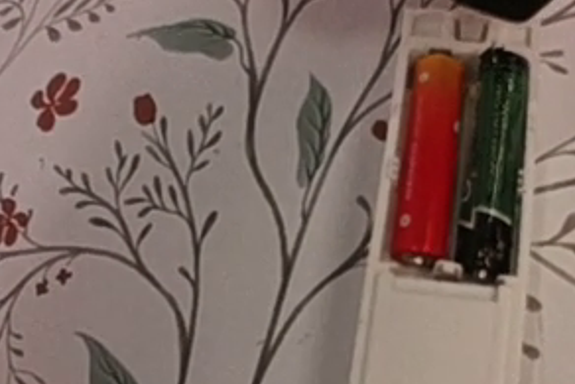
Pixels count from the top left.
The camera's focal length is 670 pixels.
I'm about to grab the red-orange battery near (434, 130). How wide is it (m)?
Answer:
0.011m
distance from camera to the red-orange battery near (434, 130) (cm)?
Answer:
12.5cm
